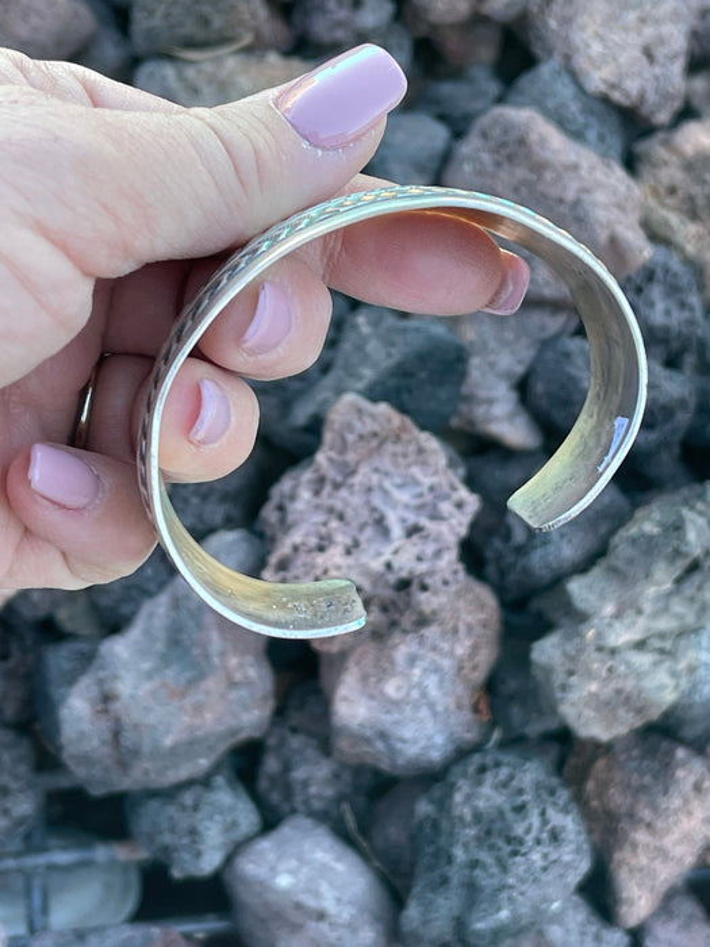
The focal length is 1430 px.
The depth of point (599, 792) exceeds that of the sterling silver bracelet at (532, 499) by 7.2 cm.
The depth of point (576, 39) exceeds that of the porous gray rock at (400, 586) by 4.5 cm.
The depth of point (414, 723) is 25.1 cm.
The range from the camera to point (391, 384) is 26.1 cm.
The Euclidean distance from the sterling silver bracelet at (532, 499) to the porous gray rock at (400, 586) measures 6.1 cm.
